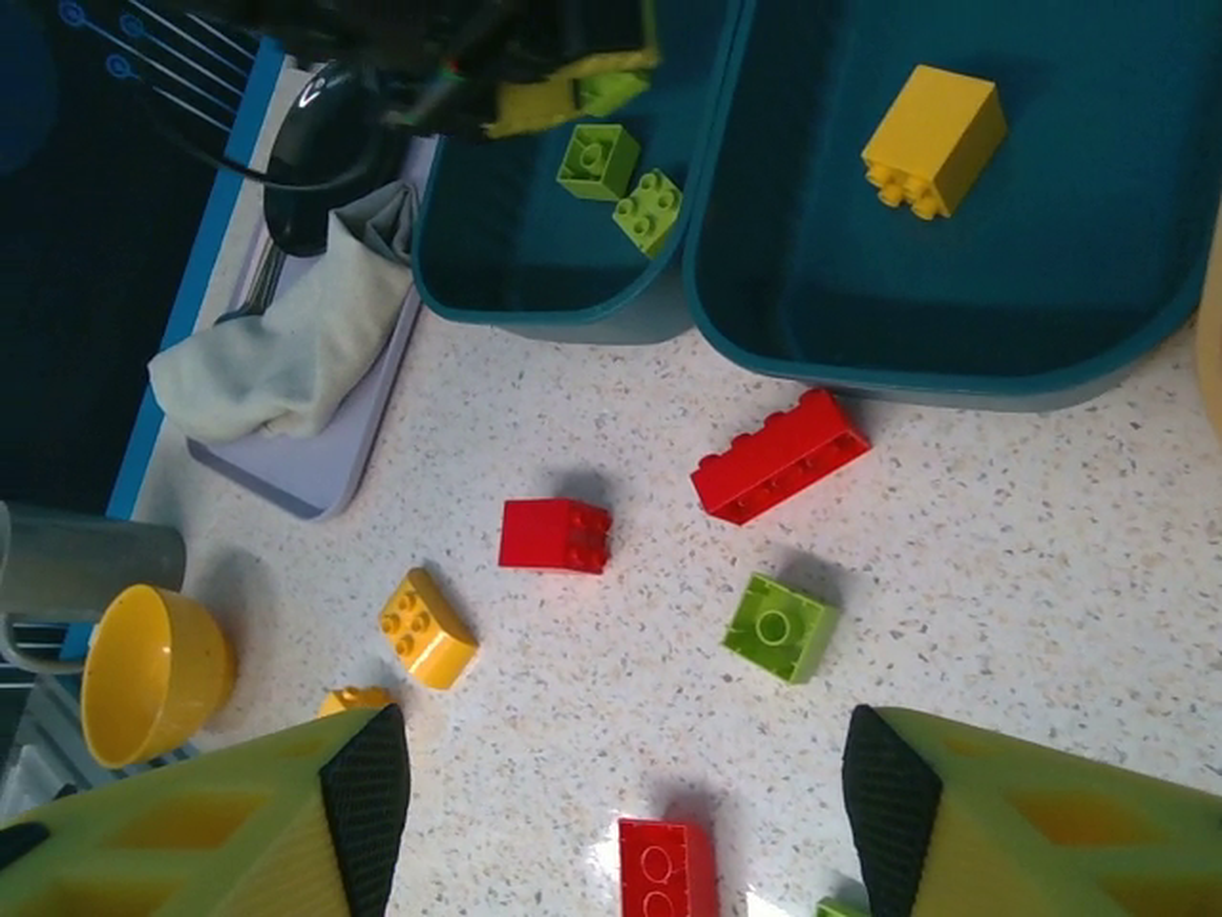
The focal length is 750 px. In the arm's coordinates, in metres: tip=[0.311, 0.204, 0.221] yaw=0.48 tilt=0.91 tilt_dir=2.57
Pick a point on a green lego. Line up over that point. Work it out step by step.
Green lego: pixel (783, 629)
Where the gripper would land: (946, 704)
Gap right in the image ≈ -0.052 m
Gap up in the image ≈ 0.028 m
Image right, in the arm's axes = (cos(yaw), sin(yaw)) = (cos(0.48), sin(0.48)) = (0.887, 0.462)
Image up, in the arm's axes = (-sin(yaw), cos(yaw)) = (-0.462, 0.887)
Move = gap right × image right + gap up × image up = -0.052 × (0.887, 0.462) + 0.028 × (-0.462, 0.887) = (-0.059, 0.001) m
New position = tip + move = (0.311, 0.204) + (-0.059, 0.001) = (0.252, 0.205) m
Distance to move = √((-0.059)² + 0.001²) = 0.059 m
Lined up before moving (within 0.02 m)? 0.059 ≥ 0.02, so no
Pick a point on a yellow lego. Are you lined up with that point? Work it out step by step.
Yellow lego: pixel (940, 132)
Where the gripper would land: (946, 704)
Gap right in the image ≈ 0.031 m
Gap up in the image ≈ 0.199 m
Image right, in the arm's axes = (cos(yaw), sin(yaw)) = (cos(0.48), sin(0.48)) = (0.887, 0.462)
Image up, in the arm's axes = (-sin(yaw), cos(yaw)) = (-0.462, 0.887)
Move = gap right × image right + gap up × image up = 0.031 × (0.887, 0.462) + 0.199 × (-0.462, 0.887) = (-0.064, 0.191) m
New position = tip + move = (0.311, 0.204) + (-0.064, 0.191) = (0.247, 0.395) m
Distance to move = √((-0.064)² + 0.191²) = 0.201 m
Lined up (within 0.02 m)? 0.201 ≥ 0.02, so no
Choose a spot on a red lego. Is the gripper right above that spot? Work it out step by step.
Red lego: pixel (808, 440)
Where the gripper would land: (946, 704)
Gap right in the image ≈ -0.030 m
Gap up in the image ≈ 0.094 m
Image right, in the arm's axes = (cos(yaw), sin(yaw)) = (cos(0.48), sin(0.48)) = (0.887, 0.462)
Image up, in the arm's axes = (-sin(yaw), cos(yaw)) = (-0.462, 0.887)
Move = gap right × image right + gap up × image up = -0.030 × (0.887, 0.462) + 0.094 × (-0.462, 0.887) = (-0.070, 0.070) m
New position = tip + move = (0.311, 0.204) + (-0.070, 0.070) = (0.241, 0.274) m
Distance to move = √((-0.070)² + 0.070²) = 0.099 m
Lined up (within 0.02 m)? 0.099 ≥ 0.02, so no
